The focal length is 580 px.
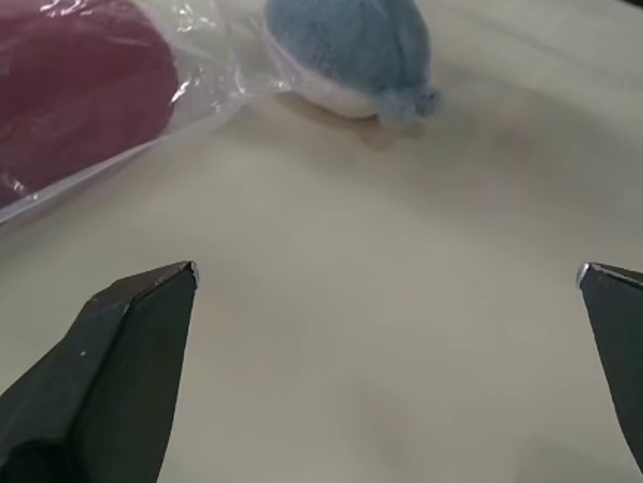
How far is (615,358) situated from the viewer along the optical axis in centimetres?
9.0

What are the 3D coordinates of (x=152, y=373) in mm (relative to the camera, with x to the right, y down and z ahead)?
(-23, 18, 79)

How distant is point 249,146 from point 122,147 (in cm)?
4.9

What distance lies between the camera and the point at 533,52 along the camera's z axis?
314mm

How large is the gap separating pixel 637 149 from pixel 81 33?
0.799ft

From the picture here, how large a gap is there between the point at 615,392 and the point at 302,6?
0.634 feet

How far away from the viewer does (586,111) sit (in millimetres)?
284

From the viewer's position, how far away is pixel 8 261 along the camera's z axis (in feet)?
0.59

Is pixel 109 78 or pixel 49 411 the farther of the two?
pixel 109 78

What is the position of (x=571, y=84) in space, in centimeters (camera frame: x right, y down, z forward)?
(13.0, -8.2, 29.7)

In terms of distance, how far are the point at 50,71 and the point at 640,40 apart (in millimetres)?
323

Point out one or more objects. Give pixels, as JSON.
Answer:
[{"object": "clear plastic bag", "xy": [200, 19]}]

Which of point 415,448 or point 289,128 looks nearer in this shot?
point 415,448

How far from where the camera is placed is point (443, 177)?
23.6 centimetres

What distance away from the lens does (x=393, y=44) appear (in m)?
0.23

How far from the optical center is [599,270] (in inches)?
3.82

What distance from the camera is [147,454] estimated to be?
77mm

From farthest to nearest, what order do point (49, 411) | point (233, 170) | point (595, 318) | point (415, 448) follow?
point (233, 170) > point (415, 448) > point (595, 318) > point (49, 411)
